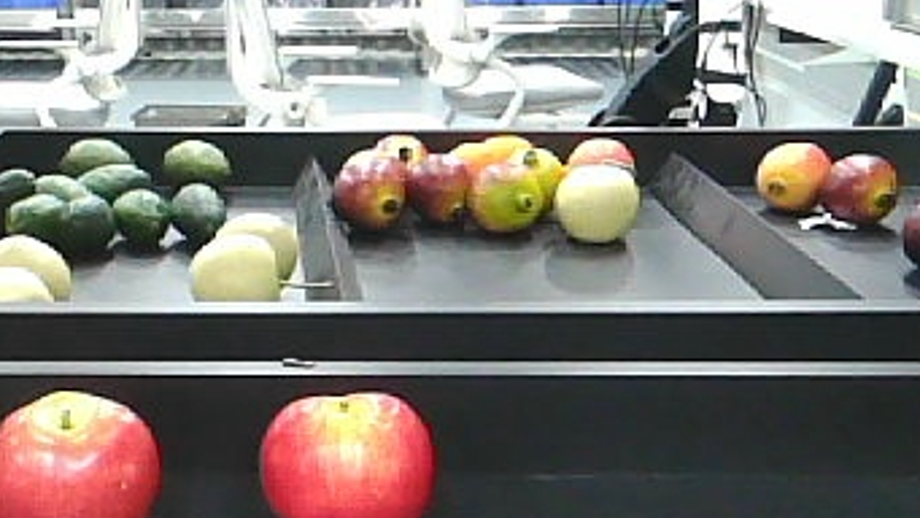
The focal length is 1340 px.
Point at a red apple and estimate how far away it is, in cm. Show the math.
Location: (349, 462)
Opposite edges: (263, 474), (433, 474)
Size in pixels = 433 - 263 = 170 px
True size ≈ 9.5 cm
Distance from the camera = focal length · true size / size in pixels = 1340 · 9.5 / 170 = 74.9 cm
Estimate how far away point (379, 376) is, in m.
0.836
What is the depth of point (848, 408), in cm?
83.8
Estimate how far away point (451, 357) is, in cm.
94.5
